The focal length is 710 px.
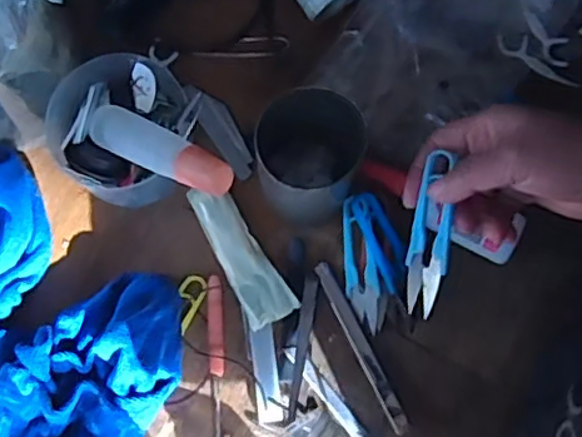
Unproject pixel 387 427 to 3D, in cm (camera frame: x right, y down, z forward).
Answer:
(6.4, 13.9, 48.5)

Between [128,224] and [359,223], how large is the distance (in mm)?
170

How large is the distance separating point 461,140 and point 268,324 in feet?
0.595

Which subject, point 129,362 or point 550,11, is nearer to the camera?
point 129,362

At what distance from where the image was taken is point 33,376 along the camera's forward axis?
454mm

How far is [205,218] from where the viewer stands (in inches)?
20.00

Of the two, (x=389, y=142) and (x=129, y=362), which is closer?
(x=129, y=362)

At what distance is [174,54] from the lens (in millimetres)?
546

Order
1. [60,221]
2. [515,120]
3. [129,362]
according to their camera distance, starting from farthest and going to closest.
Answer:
[60,221], [129,362], [515,120]

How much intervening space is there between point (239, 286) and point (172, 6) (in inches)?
8.78

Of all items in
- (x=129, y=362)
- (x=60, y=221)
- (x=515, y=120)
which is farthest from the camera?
(x=60, y=221)

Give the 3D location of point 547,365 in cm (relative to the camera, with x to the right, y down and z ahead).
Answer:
(14.9, 8.5, 42.7)

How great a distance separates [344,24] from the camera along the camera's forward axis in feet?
1.762

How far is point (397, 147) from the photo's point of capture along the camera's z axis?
52.8 cm

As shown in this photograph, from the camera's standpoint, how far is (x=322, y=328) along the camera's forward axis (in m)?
0.503

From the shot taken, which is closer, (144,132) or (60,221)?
(144,132)

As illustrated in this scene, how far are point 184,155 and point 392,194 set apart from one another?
166 millimetres

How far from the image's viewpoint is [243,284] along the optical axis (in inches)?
19.60

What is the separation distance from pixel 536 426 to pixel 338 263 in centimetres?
17.3

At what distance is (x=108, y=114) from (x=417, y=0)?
243 millimetres

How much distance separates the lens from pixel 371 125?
0.529 m

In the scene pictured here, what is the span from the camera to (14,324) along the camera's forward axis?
1.590 ft

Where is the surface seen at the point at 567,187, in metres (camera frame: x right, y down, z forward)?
(0.144, -0.017, 0.377)
